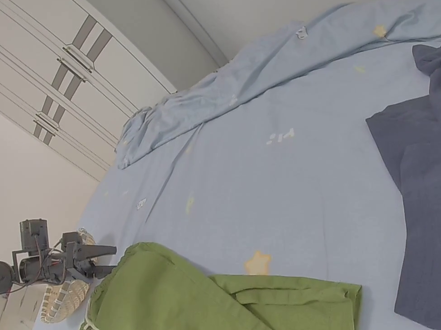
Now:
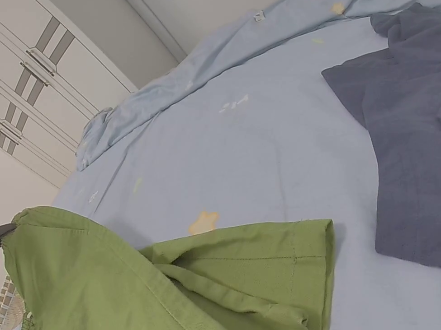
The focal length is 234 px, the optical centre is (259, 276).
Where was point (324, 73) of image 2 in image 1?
[369, 121]
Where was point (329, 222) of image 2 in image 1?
[360, 288]
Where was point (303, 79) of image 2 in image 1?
[346, 120]
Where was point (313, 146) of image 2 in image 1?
[354, 204]
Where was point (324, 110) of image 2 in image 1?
[366, 165]
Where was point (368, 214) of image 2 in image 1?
[392, 280]
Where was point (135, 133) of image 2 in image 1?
[179, 143]
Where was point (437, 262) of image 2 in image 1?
[435, 328]
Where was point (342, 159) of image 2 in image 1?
[377, 223]
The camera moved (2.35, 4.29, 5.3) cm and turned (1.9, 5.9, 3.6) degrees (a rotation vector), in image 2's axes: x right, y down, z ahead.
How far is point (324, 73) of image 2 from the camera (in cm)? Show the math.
Same point in image 1: (369, 121)
Lens distortion: too large to triangulate
Estimated depth ≈ 22.8 cm
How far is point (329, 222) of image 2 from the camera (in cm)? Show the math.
Same point in image 1: (360, 288)
Lens distortion: too large to triangulate
Estimated depth ≈ 13.5 cm
